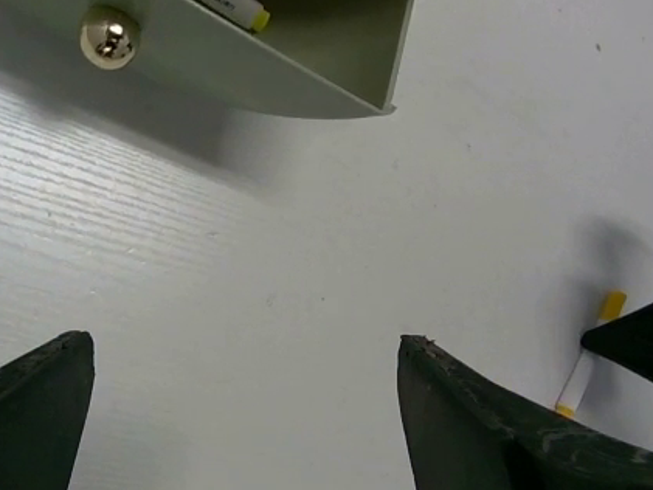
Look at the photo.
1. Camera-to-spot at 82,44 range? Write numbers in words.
Twenty-two centimetres
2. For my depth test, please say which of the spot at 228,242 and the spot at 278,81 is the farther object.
The spot at 228,242
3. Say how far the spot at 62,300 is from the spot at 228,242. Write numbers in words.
Nine centimetres
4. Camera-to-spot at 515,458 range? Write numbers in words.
Eight centimetres
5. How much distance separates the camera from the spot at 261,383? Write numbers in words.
Thirty-two centimetres
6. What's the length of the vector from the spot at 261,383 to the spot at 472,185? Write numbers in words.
Twenty-one centimetres
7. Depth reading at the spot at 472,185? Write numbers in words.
Forty-three centimetres
